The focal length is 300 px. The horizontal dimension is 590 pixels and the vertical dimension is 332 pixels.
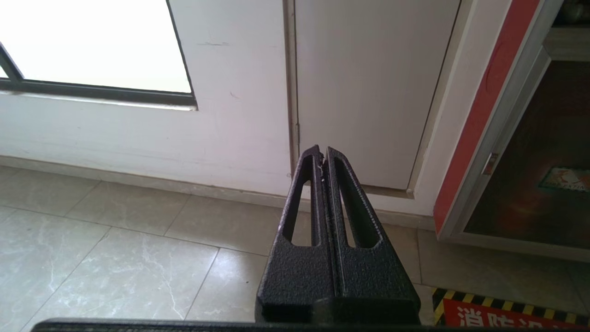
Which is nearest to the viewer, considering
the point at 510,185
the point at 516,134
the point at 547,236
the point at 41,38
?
the point at 516,134

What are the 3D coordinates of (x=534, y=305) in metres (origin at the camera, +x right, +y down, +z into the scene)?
(0.933, 0.533, 1.183)

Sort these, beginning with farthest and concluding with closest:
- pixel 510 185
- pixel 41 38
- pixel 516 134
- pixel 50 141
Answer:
pixel 50 141
pixel 41 38
pixel 510 185
pixel 516 134

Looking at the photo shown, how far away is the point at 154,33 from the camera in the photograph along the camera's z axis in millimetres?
1216

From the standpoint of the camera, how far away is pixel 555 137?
2.854 feet

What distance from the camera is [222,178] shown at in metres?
1.580

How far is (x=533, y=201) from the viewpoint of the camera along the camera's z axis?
1027 mm

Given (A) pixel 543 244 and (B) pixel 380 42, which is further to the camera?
(A) pixel 543 244

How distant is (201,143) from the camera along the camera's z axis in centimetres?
145.3

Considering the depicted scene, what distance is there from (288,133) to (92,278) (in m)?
1.076

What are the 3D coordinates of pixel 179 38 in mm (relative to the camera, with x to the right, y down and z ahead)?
(-441, -494, 1142)

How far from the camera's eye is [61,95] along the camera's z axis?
59.17 inches

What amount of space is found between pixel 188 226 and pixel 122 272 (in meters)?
0.344

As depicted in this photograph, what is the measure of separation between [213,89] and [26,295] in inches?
46.69

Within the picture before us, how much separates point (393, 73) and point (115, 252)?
1.451 meters

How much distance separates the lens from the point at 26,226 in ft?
5.139

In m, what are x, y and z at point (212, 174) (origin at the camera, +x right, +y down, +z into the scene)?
(-0.434, 0.025, 1.576)

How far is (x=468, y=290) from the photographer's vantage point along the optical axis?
123.4 cm

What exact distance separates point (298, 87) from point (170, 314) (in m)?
1.032

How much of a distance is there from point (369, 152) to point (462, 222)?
446mm

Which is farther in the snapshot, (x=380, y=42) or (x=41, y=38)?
(x=41, y=38)

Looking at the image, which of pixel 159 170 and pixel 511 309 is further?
pixel 159 170

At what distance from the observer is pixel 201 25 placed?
3.574ft
